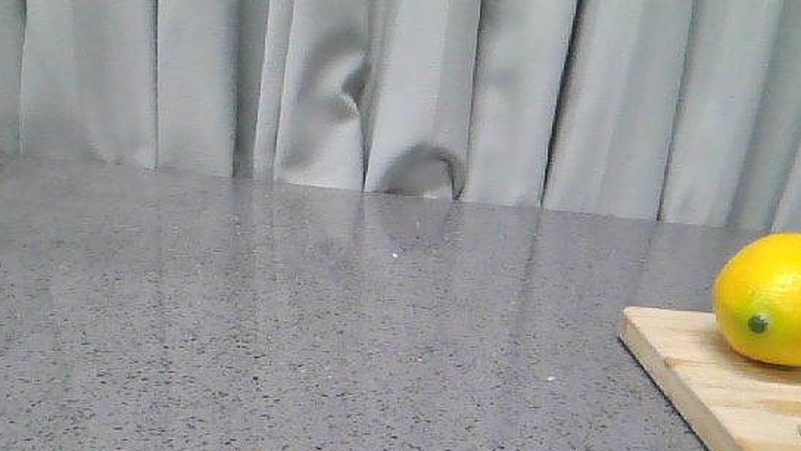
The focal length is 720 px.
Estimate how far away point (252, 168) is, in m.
0.715
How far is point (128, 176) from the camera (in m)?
0.667
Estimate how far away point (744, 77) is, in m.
0.682
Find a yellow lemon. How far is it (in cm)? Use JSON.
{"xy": [788, 298], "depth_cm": 32.9}
